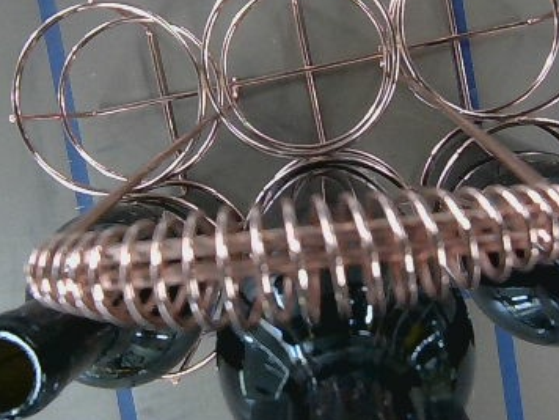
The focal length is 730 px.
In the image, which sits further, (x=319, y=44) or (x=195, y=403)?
(x=195, y=403)

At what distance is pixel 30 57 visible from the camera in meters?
0.438

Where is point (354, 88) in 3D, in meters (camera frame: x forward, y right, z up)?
(0.423, 0.044, 0.071)

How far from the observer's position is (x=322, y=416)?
147 mm

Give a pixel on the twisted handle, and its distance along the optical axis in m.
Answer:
(299, 255), 0.113 m

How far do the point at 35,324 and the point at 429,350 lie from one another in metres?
0.105

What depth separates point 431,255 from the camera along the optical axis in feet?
0.371

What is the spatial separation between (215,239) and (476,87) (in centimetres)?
33.6

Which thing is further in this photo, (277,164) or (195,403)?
(195,403)

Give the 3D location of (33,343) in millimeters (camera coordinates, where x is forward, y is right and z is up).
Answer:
(195, -64, -35)

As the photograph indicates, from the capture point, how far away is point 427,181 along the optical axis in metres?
0.415

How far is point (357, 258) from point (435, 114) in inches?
12.71

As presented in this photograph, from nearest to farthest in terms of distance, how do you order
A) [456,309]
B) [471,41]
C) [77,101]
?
[456,309], [471,41], [77,101]

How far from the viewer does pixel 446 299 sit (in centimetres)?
19.7

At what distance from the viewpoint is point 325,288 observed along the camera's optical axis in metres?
0.190

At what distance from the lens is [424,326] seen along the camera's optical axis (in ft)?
0.618

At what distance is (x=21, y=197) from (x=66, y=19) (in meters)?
0.112

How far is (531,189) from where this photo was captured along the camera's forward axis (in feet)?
0.391
